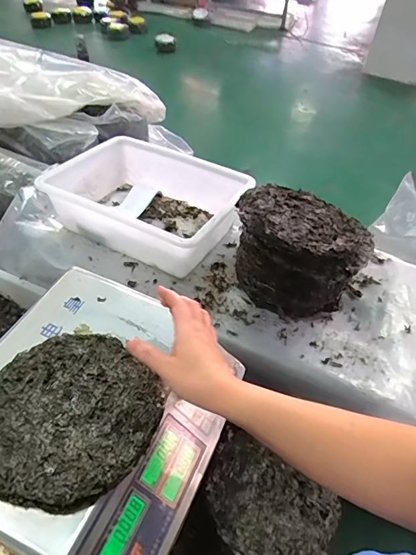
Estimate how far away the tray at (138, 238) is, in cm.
83.4
